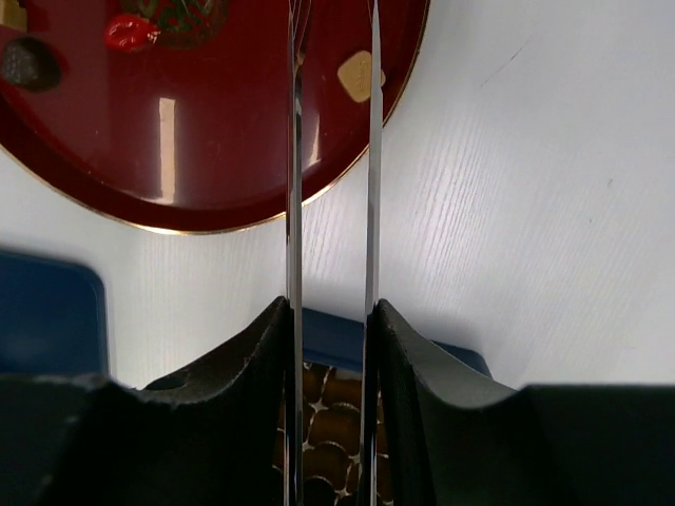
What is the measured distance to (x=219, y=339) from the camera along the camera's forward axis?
0.35 metres

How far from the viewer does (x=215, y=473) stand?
6.1cm

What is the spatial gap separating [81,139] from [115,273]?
0.10 meters

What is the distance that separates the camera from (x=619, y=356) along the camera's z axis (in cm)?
33.7

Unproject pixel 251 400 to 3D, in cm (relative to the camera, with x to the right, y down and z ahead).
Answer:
(-1.6, 2.7, 7.4)

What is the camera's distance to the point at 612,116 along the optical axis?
0.26 metres

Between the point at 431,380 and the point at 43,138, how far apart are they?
0.32m

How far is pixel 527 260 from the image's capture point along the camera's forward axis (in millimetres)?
306

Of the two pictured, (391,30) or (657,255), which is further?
(657,255)

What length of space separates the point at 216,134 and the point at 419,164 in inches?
5.43

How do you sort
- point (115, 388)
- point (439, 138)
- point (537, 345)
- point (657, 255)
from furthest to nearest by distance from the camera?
point (537, 345)
point (657, 255)
point (439, 138)
point (115, 388)

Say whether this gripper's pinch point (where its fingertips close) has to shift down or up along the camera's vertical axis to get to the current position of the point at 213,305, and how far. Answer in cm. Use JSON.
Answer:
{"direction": "down", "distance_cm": 2.5}

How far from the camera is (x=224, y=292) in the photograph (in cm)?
32.8

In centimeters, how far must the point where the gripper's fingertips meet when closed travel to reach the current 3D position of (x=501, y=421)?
11.1

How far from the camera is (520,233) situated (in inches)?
11.72

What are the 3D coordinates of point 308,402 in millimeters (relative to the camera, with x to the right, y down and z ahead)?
(-23, 111, 305)

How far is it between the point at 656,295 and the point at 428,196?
19.5cm

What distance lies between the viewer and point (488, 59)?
0.25 m

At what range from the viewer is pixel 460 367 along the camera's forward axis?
0.282ft

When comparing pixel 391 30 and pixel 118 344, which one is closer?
pixel 391 30

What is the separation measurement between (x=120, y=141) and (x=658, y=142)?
360mm

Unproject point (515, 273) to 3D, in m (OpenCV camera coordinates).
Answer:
(0.133, 0.016, 0.311)

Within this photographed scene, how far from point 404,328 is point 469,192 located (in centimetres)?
20.1

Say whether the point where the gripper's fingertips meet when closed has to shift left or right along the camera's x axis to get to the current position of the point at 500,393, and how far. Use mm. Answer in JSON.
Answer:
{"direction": "right", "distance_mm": 29}

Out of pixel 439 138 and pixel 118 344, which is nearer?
pixel 439 138

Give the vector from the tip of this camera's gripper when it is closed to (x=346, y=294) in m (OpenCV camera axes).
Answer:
(0.009, 0.015, 0.174)

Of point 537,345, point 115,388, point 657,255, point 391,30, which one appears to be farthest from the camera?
point 537,345
